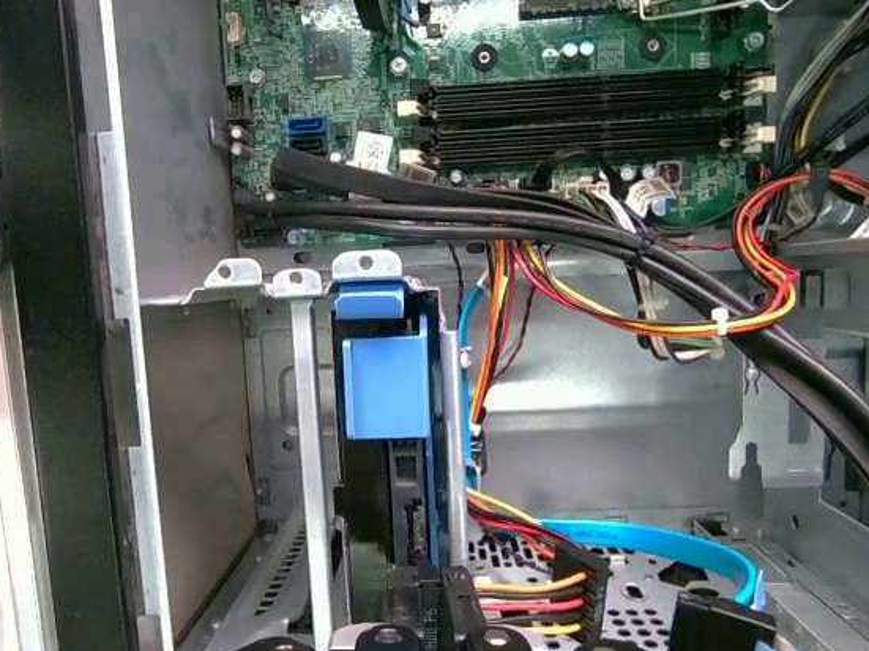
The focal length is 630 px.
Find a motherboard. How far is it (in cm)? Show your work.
Pixel: (450, 73)
Edge pixels: (225, 66), (764, 101)
Size in pixels = sqrt((764 - 225)^2 + (101 - 66)^2) = 540 px
Actual size: about 24.0 cm
Depth = focal length * actual size / size in pixels = 630 * 24.0 / 540 = 28.0 cm
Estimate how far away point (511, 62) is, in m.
0.281
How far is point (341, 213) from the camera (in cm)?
23.0
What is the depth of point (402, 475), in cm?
16.6
